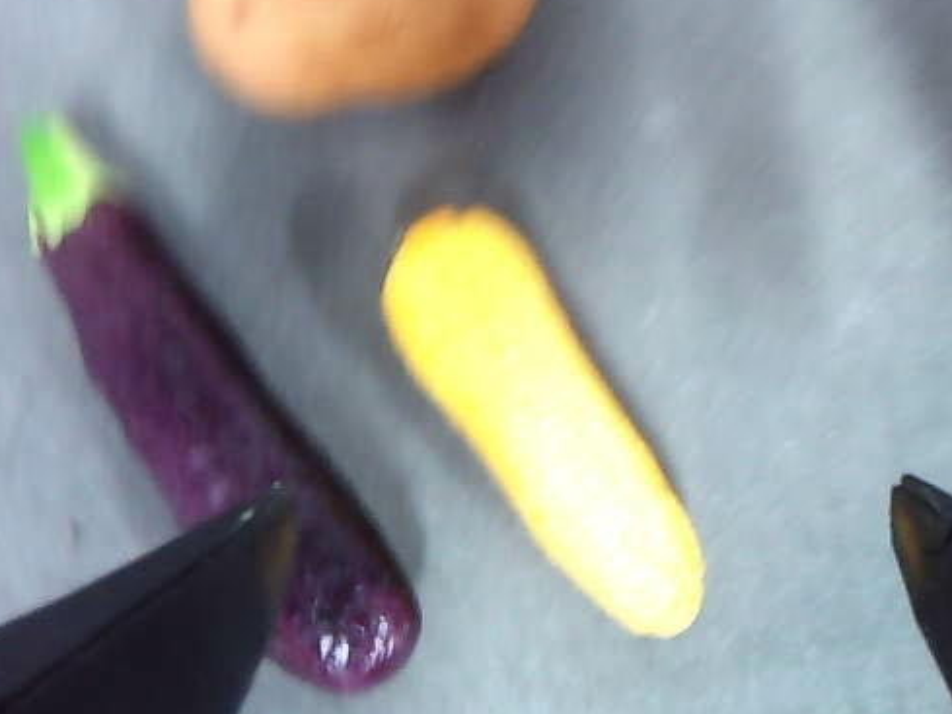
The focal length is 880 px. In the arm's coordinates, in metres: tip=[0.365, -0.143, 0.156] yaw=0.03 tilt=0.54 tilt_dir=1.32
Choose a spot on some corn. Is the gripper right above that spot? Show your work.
Corn: pixel (540, 417)
Where the gripper would land: (532, 493)
Offset right in the image ≈ 0.002 m
Offset up in the image ≈ 0.020 m
Image right, in the arm's axes = (cos(yaw), sin(yaw)) = (cos(0.03), sin(0.03)) = (1.000, 0.030)
Image up, in the arm's axes = (-sin(yaw), cos(yaw)) = (-0.030, 1.000)
Move = offset right · image right + offset up · image up = 0.002 · (1.000, 0.030) + 0.020 · (-0.030, 1.000) = (0.001, 0.020) m
Target = tip + move = (0.365, -0.143) + (0.001, 0.020) = (0.366, -0.123) m
Distance to move = √(0.001² + 0.020²) = 0.02002 m
Lined up (within 0.02 m)? 0.02002 ≥ 0.02, so no
